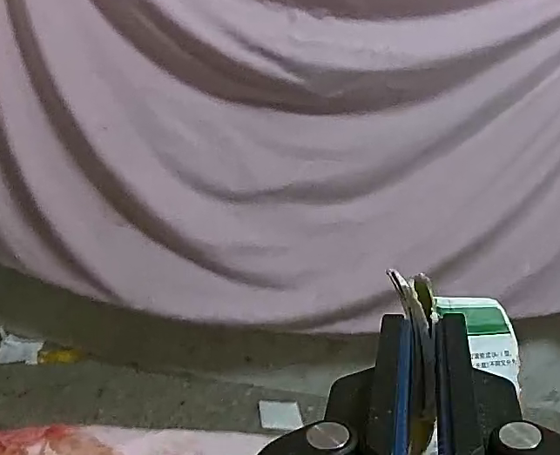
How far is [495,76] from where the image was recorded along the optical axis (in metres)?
1.03

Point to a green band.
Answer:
[480,321]

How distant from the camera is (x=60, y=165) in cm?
103.0

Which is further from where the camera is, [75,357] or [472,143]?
[75,357]

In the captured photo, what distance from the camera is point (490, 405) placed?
8.7 cm

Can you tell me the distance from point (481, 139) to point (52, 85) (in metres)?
0.90

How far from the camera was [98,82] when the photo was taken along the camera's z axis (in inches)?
39.78

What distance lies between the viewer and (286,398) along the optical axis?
4.180ft

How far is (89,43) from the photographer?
3.266 feet

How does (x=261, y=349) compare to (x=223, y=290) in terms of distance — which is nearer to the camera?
(x=223, y=290)

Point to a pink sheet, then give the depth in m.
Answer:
[327,61], 1.022 m

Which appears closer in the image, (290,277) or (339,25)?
(339,25)

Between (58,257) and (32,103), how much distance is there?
31.6 cm

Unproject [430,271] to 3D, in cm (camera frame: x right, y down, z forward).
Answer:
(32.0, 9.7, 111.3)

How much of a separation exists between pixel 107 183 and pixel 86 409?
0.49 m

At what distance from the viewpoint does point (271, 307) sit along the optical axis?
1.12 metres

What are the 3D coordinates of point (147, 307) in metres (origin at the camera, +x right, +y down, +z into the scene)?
(-0.285, 0.168, 1.105)

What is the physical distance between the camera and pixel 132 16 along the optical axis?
0.99 m

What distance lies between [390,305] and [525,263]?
1.059ft
